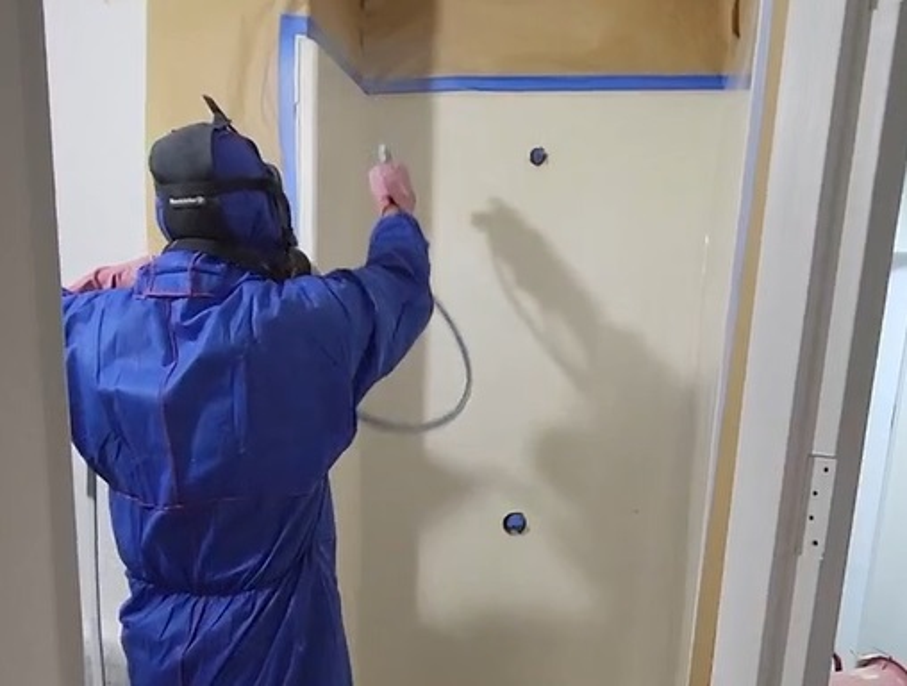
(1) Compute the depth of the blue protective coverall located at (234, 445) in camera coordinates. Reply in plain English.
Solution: The blue protective coverall located at (234, 445) lies at roughly 7.9 feet from the camera.
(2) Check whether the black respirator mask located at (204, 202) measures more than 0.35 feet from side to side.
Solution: Yes.
